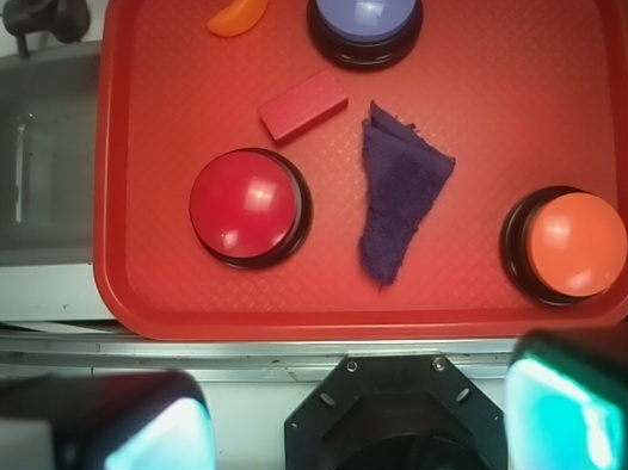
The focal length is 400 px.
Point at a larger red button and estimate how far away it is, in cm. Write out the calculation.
Position in the image: (244, 202)
Opposite edges: (195, 229), (293, 180)
Size in pixels = √((293 − 195)² + (229 − 180)²) = 110 px
True size ≈ 7.3 cm
Depth = focal length × true size / size in pixels = 400 × 7.3 / 110 = 26.5 cm
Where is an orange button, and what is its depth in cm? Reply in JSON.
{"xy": [577, 243], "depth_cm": 25.5}
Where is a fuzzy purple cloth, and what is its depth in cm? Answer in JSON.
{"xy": [398, 195], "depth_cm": 27.6}
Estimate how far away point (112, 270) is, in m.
0.28
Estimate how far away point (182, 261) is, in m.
0.28
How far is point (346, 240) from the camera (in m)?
0.29
